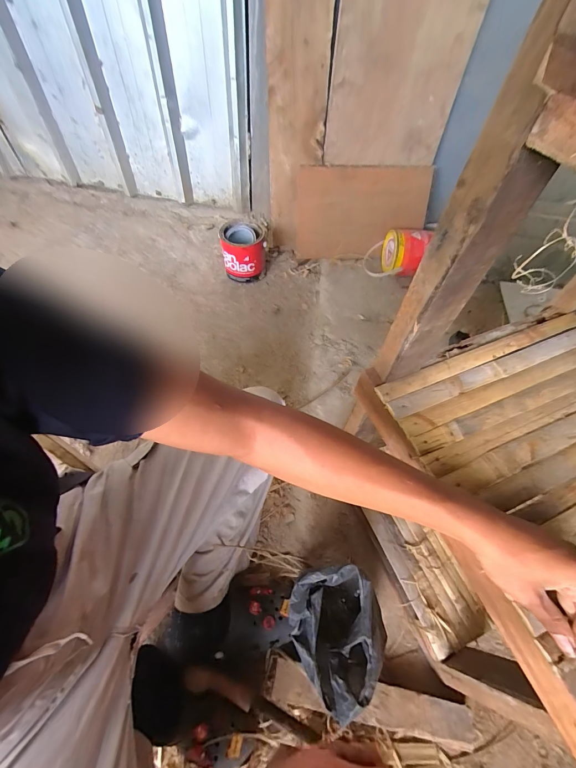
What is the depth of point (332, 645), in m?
0.483
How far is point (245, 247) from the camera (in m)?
1.095
